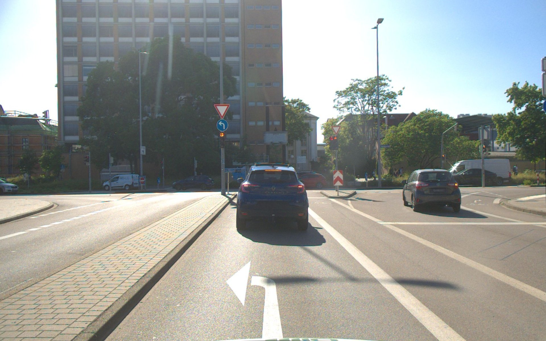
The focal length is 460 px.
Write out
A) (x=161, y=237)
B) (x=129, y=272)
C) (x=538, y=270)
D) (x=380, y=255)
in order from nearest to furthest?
(x=129, y=272)
(x=538, y=270)
(x=380, y=255)
(x=161, y=237)

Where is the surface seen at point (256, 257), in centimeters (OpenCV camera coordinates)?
(-37, 149, 798)

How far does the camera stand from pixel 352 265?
24.2 ft

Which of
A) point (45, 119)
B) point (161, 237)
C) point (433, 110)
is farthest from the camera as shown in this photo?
point (433, 110)

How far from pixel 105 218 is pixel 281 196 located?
7023mm

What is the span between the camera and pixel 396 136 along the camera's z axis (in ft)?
185

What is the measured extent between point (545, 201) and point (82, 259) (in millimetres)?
18401

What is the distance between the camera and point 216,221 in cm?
1311

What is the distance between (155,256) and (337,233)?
493cm

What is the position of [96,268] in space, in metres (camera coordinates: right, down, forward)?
(-2.50, 1.32, 6.34)

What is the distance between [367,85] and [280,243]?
229 feet

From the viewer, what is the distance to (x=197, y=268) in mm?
7026

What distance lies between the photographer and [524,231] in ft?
37.8

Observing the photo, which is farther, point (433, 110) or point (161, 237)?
point (433, 110)

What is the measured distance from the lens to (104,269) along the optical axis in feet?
20.9

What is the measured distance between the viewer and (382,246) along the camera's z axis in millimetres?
9225

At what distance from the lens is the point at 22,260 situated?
7.92 m

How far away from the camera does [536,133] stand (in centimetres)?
5359

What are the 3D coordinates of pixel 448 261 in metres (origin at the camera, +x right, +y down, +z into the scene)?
(2.87, 1.50, 7.68)

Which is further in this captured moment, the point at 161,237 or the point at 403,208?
the point at 403,208

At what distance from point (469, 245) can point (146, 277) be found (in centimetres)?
657

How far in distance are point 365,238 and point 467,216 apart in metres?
6.61
